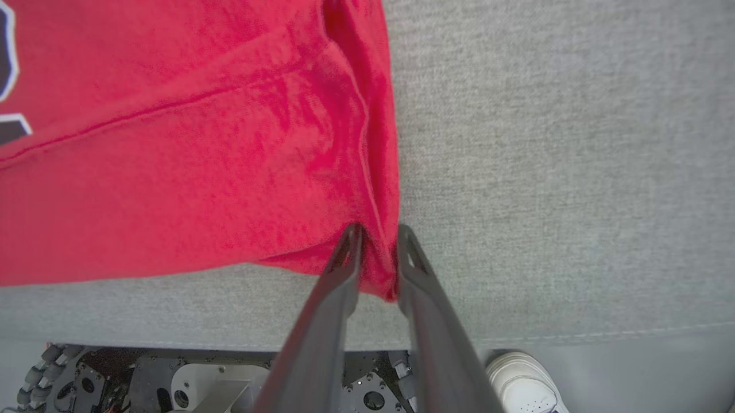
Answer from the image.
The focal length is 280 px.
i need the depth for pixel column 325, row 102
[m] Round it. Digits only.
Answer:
0.09
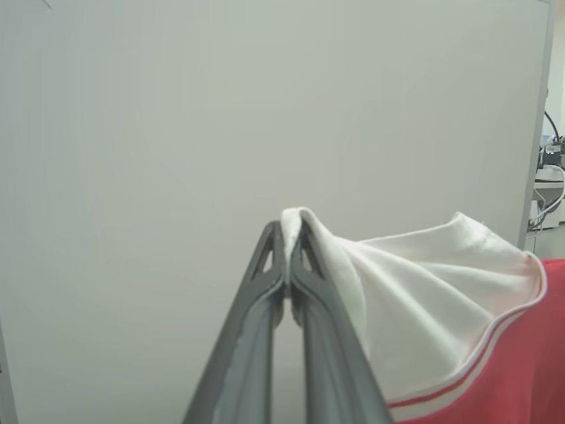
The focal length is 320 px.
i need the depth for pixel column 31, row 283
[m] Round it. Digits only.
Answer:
0.53
